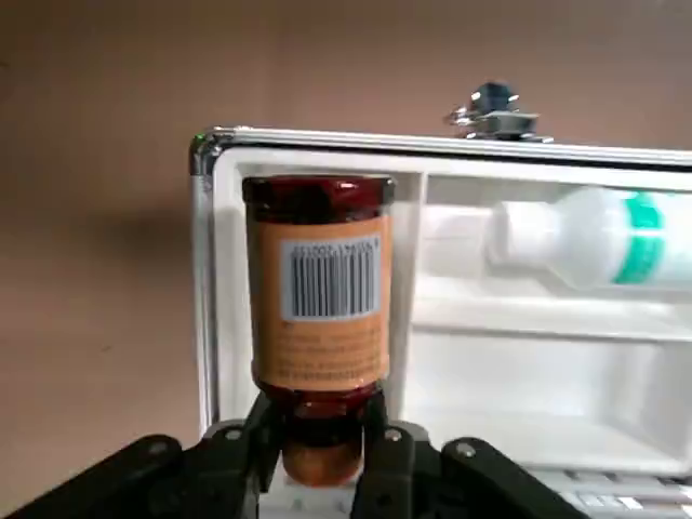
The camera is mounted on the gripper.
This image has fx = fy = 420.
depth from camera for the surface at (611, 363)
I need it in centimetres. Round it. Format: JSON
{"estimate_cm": 22}
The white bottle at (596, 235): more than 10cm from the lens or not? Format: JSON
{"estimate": true}
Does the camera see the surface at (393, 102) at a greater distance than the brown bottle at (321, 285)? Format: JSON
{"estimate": true}
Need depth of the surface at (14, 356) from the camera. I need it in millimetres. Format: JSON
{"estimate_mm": 322}
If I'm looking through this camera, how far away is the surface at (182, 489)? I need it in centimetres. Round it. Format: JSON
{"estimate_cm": 8}
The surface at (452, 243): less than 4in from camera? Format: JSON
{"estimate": false}
